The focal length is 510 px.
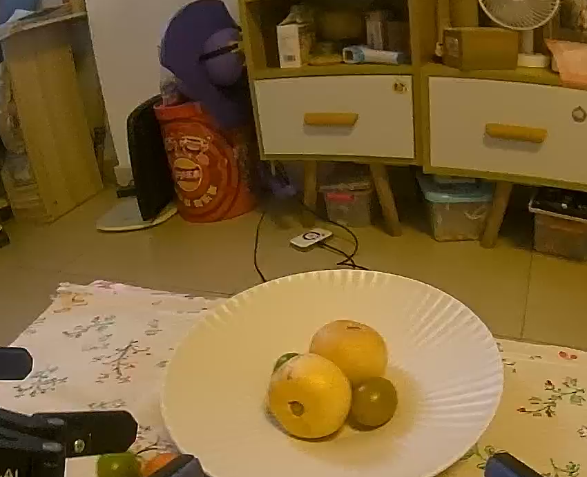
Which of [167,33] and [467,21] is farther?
[167,33]

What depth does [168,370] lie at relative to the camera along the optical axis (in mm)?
319

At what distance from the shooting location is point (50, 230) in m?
1.66

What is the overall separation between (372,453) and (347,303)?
135 mm

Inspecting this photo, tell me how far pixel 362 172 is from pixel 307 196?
0.498 ft

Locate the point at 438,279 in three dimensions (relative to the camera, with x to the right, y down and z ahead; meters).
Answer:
(0.298, 0.081, 1.032)

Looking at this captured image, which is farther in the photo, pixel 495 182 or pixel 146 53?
pixel 146 53

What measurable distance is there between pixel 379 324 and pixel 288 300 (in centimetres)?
7.1

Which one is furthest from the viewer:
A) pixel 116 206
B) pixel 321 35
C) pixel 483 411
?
pixel 116 206

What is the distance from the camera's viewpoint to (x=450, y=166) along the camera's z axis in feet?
3.46

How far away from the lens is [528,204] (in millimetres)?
1071

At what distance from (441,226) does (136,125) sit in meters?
0.83

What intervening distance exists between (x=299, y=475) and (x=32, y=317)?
1.14 meters

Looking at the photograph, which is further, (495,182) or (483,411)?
(495,182)

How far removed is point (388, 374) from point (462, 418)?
7.8 cm

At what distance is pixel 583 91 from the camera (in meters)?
0.85

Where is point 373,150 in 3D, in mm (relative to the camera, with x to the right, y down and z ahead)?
(172, -196, 1114)

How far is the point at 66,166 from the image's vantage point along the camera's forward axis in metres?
1.76

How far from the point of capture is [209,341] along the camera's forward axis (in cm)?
35.3

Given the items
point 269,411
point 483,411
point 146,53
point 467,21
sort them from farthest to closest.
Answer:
point 146,53 > point 467,21 > point 269,411 > point 483,411

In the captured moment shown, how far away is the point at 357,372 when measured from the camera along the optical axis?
0.31 metres

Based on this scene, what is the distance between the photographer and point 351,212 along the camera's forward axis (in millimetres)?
1264

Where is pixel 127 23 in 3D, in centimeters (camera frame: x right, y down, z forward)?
(-55.7, -74.0, 155.8)
